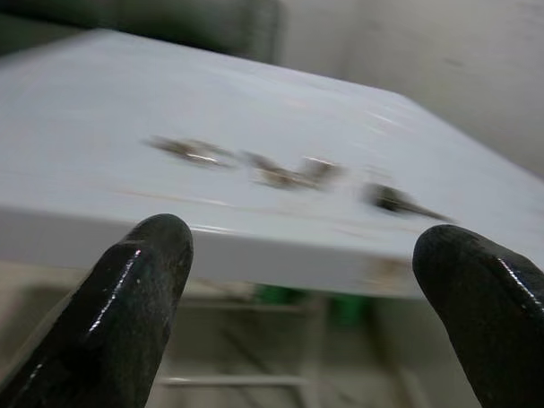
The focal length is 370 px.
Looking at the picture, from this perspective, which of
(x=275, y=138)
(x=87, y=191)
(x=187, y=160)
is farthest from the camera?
(x=275, y=138)

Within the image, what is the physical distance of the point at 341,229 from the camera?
28.7 cm

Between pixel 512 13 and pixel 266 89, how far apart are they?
66.1 cm

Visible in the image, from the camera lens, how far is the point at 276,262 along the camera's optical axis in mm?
259

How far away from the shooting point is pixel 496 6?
911 mm

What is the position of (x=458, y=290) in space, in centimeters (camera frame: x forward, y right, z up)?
(8.2, 4.2, -2.0)

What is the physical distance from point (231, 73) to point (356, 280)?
592 mm

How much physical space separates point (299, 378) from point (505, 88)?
2.800 ft

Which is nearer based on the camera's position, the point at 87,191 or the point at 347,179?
the point at 87,191

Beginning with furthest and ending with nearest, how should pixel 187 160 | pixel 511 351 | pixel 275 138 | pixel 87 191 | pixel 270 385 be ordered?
1. pixel 270 385
2. pixel 275 138
3. pixel 187 160
4. pixel 87 191
5. pixel 511 351

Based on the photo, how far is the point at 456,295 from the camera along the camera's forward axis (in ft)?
0.271

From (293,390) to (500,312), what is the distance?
98.8cm

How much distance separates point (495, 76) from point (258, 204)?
0.878 metres

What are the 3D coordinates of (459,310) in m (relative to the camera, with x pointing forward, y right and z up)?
(0.081, 0.042, -0.024)

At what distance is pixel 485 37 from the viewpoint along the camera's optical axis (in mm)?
929

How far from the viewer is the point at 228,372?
94.1cm

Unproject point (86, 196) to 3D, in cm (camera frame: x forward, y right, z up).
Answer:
(24.5, -12.3, 0.5)

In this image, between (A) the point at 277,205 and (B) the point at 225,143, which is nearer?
(A) the point at 277,205

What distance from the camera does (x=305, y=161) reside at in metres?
0.390

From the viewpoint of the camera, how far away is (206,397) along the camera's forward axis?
2.865 ft

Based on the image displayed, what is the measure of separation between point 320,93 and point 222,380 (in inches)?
28.28

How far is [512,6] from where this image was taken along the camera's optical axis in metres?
0.870

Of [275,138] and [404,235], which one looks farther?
[275,138]
